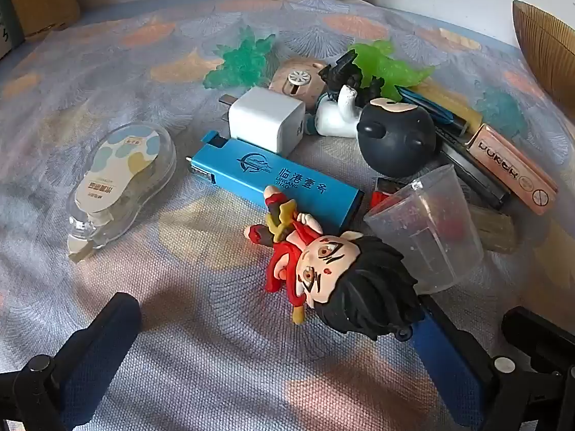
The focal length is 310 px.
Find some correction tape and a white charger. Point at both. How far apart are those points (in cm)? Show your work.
Correction tape: at (120, 182), depth ~ 12.9 cm
White charger: at (266, 118), depth ~ 13.7 cm
Offset across the image ~ 7.2 cm
Depth offset = 13.7 - 12.9 = 0.8 cm
Total distance = sqrt(offset across the image**2 + depth offset**2) = sqrt(7.2**2 + 0.8**2) = 7.2 cm
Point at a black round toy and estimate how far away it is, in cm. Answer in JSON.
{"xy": [397, 136], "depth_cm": 12.4}
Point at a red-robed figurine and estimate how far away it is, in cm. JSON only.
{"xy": [325, 269], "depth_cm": 9.2}
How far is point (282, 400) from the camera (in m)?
0.091
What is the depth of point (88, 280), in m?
0.116
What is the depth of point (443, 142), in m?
0.141
